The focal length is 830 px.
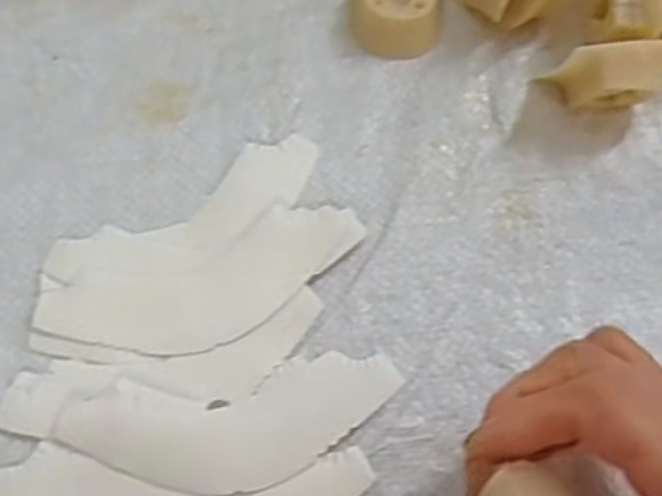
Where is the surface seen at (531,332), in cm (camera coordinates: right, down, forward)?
(7.3, 3.1, 30.8)

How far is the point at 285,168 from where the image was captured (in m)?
0.329

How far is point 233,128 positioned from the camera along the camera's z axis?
13.26 inches

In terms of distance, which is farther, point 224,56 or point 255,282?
point 224,56

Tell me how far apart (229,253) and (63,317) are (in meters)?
0.066

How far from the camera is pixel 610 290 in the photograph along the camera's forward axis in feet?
1.031

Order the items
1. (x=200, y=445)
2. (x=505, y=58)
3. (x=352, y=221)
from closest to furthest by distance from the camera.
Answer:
1. (x=200, y=445)
2. (x=352, y=221)
3. (x=505, y=58)

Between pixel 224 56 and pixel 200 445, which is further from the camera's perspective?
pixel 224 56

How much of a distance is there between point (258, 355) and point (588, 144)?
6.13 inches

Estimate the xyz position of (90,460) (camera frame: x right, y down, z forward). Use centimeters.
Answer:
(-8.3, 7.3, 28.3)

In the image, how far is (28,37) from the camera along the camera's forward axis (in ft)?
1.154

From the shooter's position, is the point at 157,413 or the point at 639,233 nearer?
the point at 157,413

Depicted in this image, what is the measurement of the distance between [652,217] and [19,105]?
25.7cm

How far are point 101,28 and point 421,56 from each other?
5.35 inches

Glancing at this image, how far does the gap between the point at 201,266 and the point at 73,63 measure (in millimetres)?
110

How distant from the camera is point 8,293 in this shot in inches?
12.19

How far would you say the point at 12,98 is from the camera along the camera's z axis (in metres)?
0.342

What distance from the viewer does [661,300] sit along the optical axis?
313mm

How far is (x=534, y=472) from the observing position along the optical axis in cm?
22.6

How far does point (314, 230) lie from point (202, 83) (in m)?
0.082

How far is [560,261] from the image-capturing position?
0.319 m

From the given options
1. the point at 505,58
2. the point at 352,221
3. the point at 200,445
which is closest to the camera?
the point at 200,445

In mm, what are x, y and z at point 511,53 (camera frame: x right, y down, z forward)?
(75, -81, 352)
